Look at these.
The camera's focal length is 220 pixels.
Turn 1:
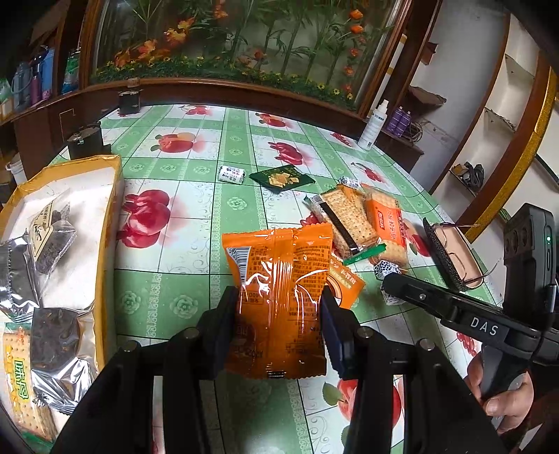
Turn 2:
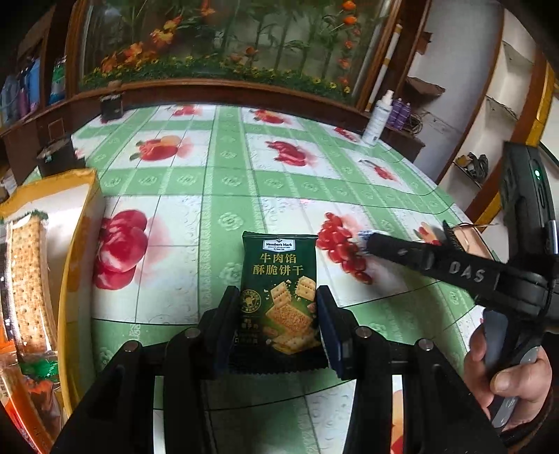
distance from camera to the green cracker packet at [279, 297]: 0.114 m
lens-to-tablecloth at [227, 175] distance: 0.252 m
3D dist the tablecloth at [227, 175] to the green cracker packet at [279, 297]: 0.185 m
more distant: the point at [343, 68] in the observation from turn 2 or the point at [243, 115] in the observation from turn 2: the point at [343, 68] in the observation from turn 2
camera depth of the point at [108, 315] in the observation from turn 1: 0.096 m
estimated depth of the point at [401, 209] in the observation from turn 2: 0.307 m
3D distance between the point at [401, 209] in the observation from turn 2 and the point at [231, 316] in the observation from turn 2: 0.318 m
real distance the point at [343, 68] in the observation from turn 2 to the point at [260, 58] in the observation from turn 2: 0.529 m
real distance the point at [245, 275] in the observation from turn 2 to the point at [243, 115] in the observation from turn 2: 0.426 m
